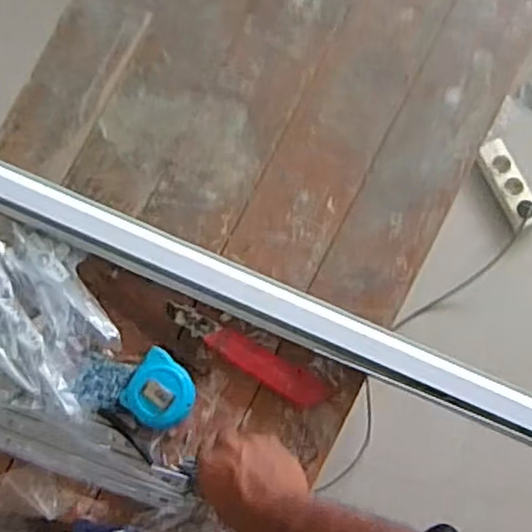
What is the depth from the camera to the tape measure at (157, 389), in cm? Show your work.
Edges: (182, 366), (136, 423)
Real size across the view ~ 7.5 cm
Apparent size = sqrt((182 - 136)**2 + (423 - 366)**2) = 73 px
Focal length ~ 680 px
Distance from the camera = focal length * real size / apparent size = 680 * 7.5 / 73 = 69.9 cm
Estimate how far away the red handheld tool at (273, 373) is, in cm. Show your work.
Edges: (209, 333), (323, 400)
Real size across the view ~ 13.6 cm
Apparent size = sqrt((323 - 209)**2 + (400 - 333)**2) = 132 px
Distance from the camera = focal length * real size / apparent size = 680 * 13.6 / 132 = 70.1 cm
